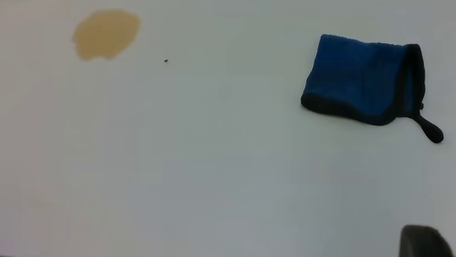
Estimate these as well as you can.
**What's the depth of the blue rag seen at (369,82) in this frame, in inches? Tell me briefly.**
Around 22.5 inches.

**What is the distance between the camera and the tea stain seen at (104,35), in inches? Tell me briefly.**
Maybe 24.4 inches.

**I'd like to know the width of the tea stain seen at (104,35). I need it in inches. Tell me briefly.**
Maybe 2.9 inches.

